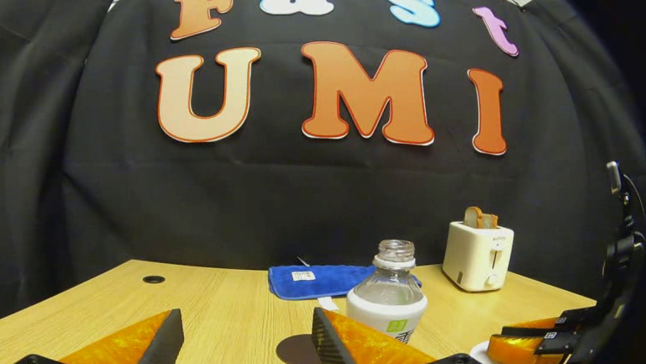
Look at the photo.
Is point (x=191, y=75) nearer to the point the photo was taken from than point (x=234, y=310)?
[A] No
[B] Yes
A

How far away does point (x=278, y=273) sit from the point where this was shot?
[A] 96.6 cm
[B] 39.2 cm
[C] 25.0 cm
[D] 61.6 cm
D

Depth comparison between point (x=344, y=166) and point (x=363, y=304): which is farther?
[A] point (x=363, y=304)
[B] point (x=344, y=166)
B

Tell me the distance from the camera to point (x=278, y=75).
[A] 121.1 cm
[B] 67.1 cm
[C] 20.6 cm
[D] 37.2 cm
B

Where along the depth axis is point (x=49, y=158), counting from the camera?
[A] 25.6 cm
[B] 48.2 cm
[C] 90.9 cm
B

